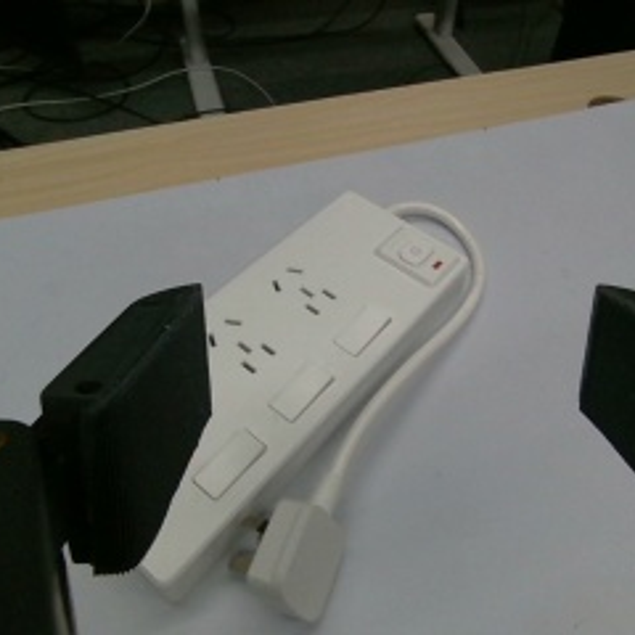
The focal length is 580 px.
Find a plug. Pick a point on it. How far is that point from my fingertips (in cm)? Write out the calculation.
Where the fingertips would meet: at (411, 328), depth ~ 11.2 cm
Plug: at (292, 567), depth ~ 20.2 cm
Ahead = object depth - fingertip depth = 20.2 - 11.2 = 9.0 cm
Right of the fingertips ~ -3.4 cm
Down from the fingertips ~ 8.6 cm
Distance = sqrt(ahead**2 + right**2 + down**2) = sqrt(9.0**2 + (-3.4)**2 + 8.6**2) = 12.9 cm
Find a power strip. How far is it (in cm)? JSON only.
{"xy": [337, 302], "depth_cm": 28.7}
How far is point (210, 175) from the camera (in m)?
0.407
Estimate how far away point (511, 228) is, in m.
0.363
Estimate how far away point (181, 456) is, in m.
0.092
